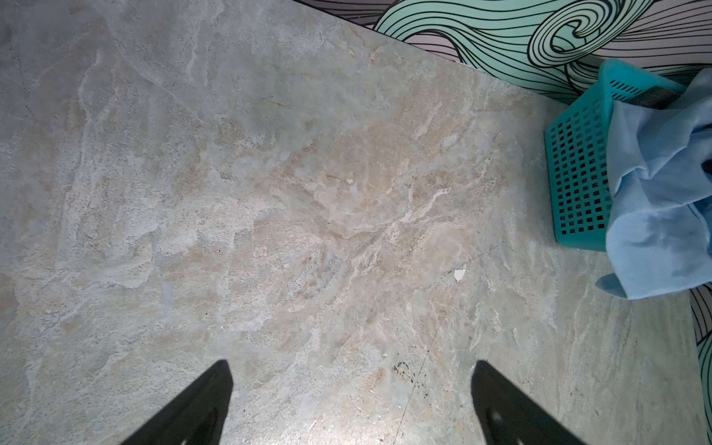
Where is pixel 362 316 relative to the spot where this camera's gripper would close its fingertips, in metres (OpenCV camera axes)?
(0.014, 0.046, 0.198)

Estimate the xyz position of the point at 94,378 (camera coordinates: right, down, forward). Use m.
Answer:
(-0.222, 0.121, 0.215)

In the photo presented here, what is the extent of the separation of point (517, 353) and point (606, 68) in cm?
37.6

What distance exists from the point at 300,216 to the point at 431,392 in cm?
25.4

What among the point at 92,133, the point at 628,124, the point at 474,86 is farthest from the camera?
the point at 474,86

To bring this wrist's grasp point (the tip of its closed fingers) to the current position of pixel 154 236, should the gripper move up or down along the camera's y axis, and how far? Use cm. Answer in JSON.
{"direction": "up", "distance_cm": 4.4}

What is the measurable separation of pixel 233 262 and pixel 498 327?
354 mm

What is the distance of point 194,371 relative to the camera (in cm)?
23.7

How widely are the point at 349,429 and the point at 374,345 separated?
84 mm

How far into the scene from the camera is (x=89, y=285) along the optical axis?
22.2 centimetres

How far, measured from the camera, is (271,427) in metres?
0.249

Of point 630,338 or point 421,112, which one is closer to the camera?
point 421,112

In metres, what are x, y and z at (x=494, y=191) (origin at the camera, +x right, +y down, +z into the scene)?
(0.220, -0.053, 0.380)

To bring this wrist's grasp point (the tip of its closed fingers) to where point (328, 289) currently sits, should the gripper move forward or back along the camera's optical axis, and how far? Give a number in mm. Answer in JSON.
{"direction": "forward", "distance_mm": 191}

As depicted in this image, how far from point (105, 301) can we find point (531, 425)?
312 millimetres

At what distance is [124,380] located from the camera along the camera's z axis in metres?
0.220

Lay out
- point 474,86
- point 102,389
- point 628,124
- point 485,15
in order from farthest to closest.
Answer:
point 474,86 > point 485,15 > point 628,124 > point 102,389

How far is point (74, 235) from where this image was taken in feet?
0.735

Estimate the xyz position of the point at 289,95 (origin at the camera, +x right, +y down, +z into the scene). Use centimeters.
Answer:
(-7.4, -15.1, 30.3)

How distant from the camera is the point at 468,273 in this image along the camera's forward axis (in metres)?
0.344

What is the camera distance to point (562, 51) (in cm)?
39.4

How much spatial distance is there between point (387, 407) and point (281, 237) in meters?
0.218

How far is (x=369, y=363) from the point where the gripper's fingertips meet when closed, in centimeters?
21.5

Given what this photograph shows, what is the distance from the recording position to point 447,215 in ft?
1.141

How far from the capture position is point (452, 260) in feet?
1.115

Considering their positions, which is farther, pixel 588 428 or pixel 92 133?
pixel 588 428
